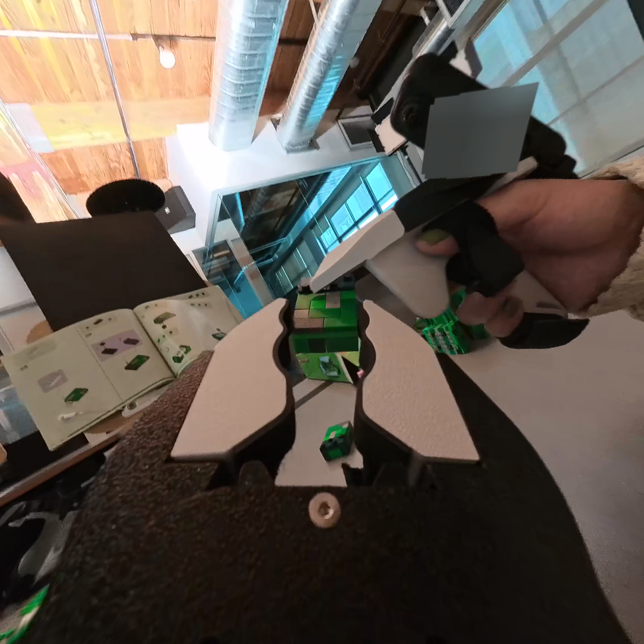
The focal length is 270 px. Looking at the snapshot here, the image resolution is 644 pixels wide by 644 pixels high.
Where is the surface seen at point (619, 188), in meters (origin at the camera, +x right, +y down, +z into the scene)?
(0.138, -0.062, 0.126)

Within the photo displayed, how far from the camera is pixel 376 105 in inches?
156.98

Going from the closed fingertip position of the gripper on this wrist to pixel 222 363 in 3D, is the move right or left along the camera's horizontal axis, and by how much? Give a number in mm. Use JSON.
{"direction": "left", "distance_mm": 33}

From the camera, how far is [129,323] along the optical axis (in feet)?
1.69

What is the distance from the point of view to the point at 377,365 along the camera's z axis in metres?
0.09

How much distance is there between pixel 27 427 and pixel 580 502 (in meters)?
4.61

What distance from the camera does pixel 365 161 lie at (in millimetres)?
3896

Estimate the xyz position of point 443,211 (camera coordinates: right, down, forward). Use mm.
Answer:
(59, -54, 132)

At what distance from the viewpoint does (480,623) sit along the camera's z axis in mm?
38

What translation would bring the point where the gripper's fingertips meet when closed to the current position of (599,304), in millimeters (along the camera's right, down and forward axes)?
(148, 0, 0)

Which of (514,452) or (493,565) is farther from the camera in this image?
(514,452)

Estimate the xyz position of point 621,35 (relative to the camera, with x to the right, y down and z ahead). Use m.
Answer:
(2.675, -2.567, 2.417)

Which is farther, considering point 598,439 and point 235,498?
point 598,439

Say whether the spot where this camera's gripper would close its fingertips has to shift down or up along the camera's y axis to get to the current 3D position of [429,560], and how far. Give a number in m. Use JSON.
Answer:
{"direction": "down", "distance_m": 0.048}

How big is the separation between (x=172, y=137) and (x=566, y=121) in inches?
167.87

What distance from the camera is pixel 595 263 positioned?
0.14 meters

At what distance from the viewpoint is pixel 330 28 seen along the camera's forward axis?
2.17 meters

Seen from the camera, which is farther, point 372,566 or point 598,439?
point 598,439

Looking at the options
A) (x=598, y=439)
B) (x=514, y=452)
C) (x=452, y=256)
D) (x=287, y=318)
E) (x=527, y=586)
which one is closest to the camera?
(x=527, y=586)

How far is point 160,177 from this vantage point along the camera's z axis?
12.257 ft

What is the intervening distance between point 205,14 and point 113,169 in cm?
195.9

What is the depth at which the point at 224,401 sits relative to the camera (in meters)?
0.07

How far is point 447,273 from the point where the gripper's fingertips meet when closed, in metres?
0.07

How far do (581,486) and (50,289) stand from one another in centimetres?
75.7

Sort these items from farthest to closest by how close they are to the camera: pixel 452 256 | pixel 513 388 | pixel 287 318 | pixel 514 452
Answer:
pixel 513 388 → pixel 452 256 → pixel 287 318 → pixel 514 452

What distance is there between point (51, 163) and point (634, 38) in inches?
221.91

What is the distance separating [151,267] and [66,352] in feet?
0.79
